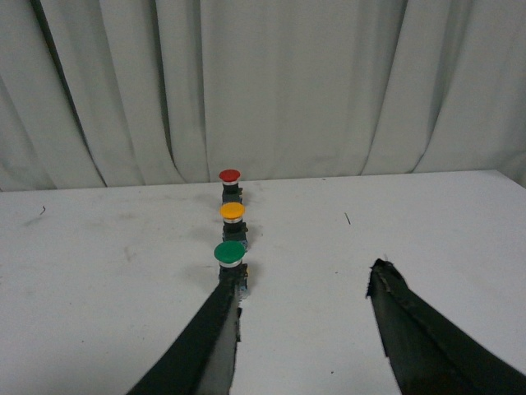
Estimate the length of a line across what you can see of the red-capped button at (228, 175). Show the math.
True size ≈ 3.7 cm
Edge pixels: (219, 175), (240, 175)
Apparent size = 240 − 219 = 21 px
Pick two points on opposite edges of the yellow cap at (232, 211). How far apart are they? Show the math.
True size ≈ 3.6 cm
Edge pixels: (219, 211), (244, 211)
Apparent size = 244 − 219 = 25 px
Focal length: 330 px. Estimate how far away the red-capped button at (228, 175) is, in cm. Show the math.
Distance = focal length × true size ÷ apparent size = 330 × 3.7 ÷ 21 = 58.1 cm
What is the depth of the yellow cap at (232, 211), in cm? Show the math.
Distance = focal length × true size ÷ apparent size = 330 × 3.6 ÷ 25 = 47.5 cm
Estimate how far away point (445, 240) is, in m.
0.53
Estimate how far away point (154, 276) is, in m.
0.47
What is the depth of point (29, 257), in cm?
51.6
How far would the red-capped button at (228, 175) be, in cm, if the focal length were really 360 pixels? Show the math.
Distance = focal length × true size ÷ apparent size = 360 × 3.7 ÷ 21 = 63.4 cm
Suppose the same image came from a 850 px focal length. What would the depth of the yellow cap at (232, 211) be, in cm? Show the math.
Distance = focal length × true size ÷ apparent size = 850 × 3.6 ÷ 25 = 122.4 cm
